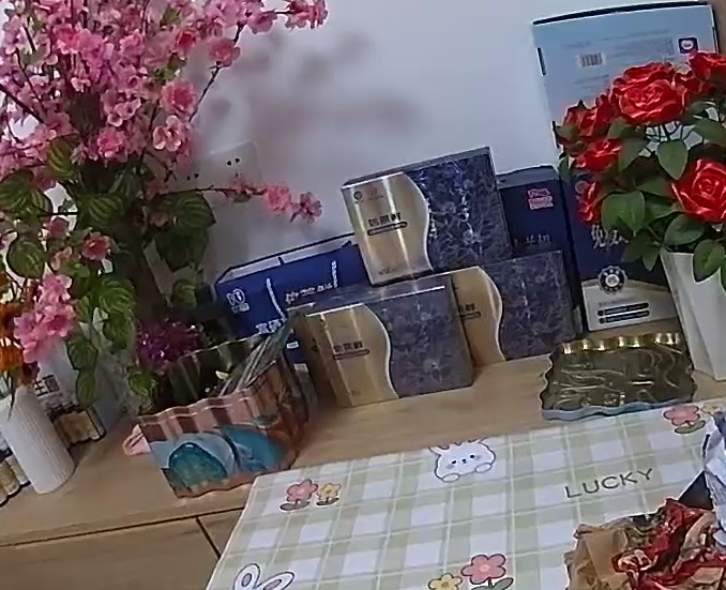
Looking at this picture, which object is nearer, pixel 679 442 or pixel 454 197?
pixel 679 442

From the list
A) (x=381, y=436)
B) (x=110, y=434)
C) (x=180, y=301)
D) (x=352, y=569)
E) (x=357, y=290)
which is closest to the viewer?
(x=352, y=569)

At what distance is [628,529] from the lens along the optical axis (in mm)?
442

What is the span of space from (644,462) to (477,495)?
18.1cm

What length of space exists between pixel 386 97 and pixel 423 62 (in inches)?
3.30

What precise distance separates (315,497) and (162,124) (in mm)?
457

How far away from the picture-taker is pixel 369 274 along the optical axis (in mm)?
985

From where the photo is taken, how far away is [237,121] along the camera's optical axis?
1.126 metres

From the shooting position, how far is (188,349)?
1.123 m

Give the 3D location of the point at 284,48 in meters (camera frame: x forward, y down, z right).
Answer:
(1.068, -0.420, -0.149)

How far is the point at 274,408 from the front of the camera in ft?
2.972

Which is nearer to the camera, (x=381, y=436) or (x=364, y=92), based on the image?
(x=381, y=436)

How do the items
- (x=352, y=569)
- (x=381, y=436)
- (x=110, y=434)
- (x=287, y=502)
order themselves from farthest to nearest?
1. (x=110, y=434)
2. (x=381, y=436)
3. (x=287, y=502)
4. (x=352, y=569)

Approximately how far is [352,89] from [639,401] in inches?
26.50

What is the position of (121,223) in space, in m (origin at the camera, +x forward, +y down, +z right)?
(1.031, -0.130, -0.397)

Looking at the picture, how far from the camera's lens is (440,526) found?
2.080 ft

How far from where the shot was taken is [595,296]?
991 millimetres

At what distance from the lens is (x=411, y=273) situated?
97.2 cm

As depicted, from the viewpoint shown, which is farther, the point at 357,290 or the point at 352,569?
the point at 357,290

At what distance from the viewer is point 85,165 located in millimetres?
965

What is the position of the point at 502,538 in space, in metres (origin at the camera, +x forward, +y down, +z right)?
(0.583, 0.229, 0.129)

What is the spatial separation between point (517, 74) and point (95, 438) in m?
1.047

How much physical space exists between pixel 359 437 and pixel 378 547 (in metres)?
0.306
